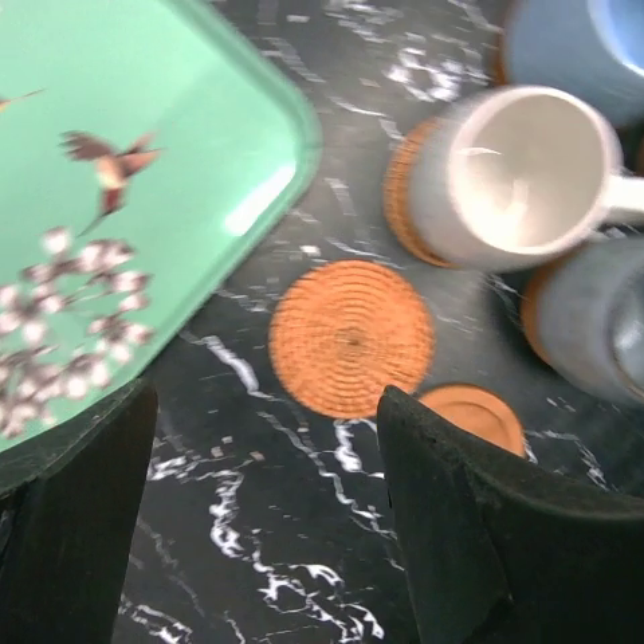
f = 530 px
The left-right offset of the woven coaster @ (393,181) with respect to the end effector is 3.2 in to the right.
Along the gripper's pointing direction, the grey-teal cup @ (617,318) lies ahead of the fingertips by 3.4 in.
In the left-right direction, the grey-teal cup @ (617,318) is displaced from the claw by 6.8 in to the right.
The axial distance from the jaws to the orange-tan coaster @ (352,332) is 5.6 in.
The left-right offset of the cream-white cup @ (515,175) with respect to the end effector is 5.8 in to the right.
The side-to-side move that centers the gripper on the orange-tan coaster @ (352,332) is 2.2 in to the right.
